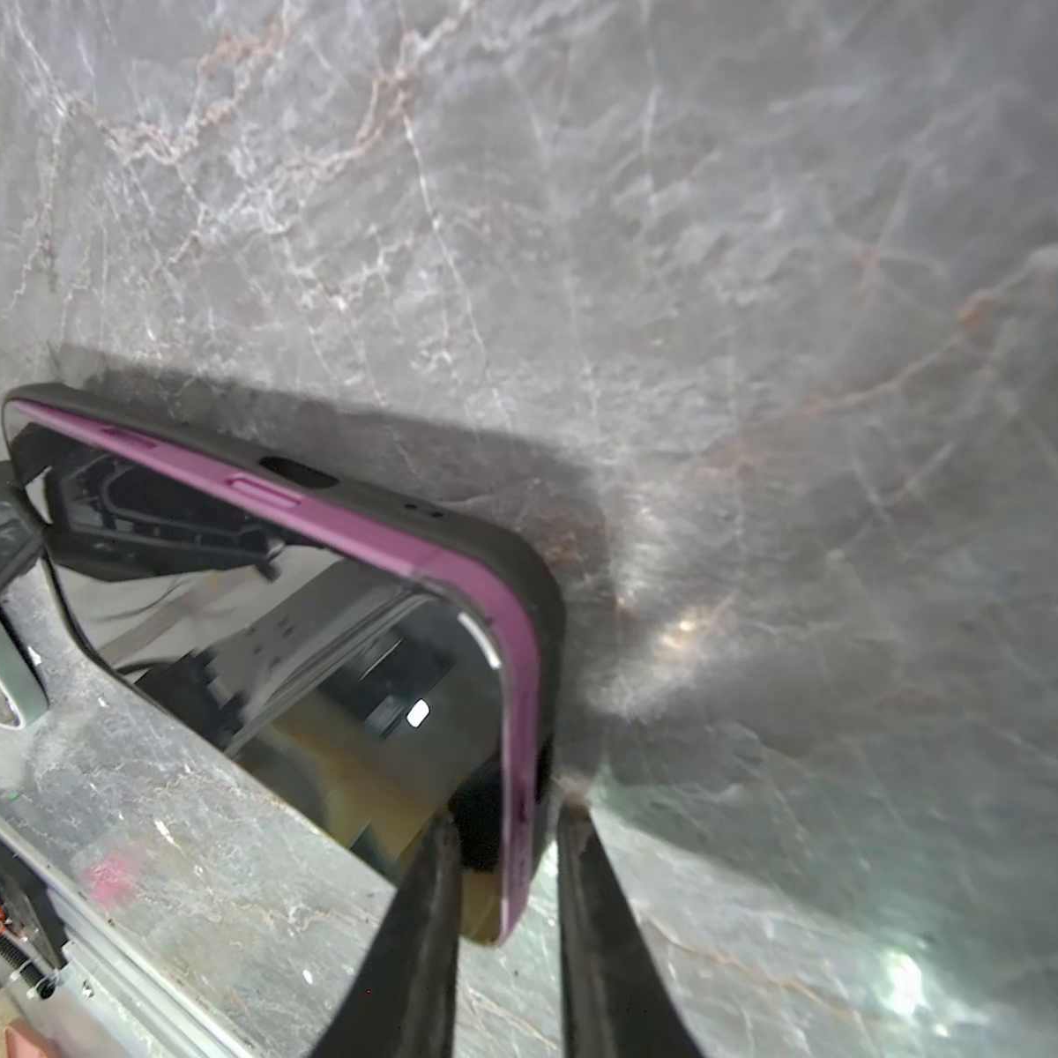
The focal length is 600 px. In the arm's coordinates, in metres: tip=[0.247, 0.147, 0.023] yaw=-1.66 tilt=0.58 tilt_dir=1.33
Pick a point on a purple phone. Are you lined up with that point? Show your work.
Purple phone: pixel (335, 622)
Going straight down, the gripper lands at: (500, 848)
Error right in the picture ≈ -0.032 m
Error up in the picture ≈ 0.029 m
Picture right, in the arm's axes = (cos(yaw), sin(yaw)) = (cos(-1.66), sin(-1.66)) = (-0.089, -0.996)
Picture up, in the arm's axes = (-sin(yaw), cos(yaw)) = (0.996, -0.089)
Move = error right × picture right + error up × picture up = -0.032 × (-0.089, -0.996) + 0.029 × (0.996, -0.089) = (0.032, 0.029) m
Target = tip + move = (0.247, 0.147) + (0.032, 0.029) = (0.279, 0.176) m
Length of the move = √(0.032² + 0.029²) = 0.043 m
Lined up (within 0.02 m)? 0.043 ≥ 0.02, so no
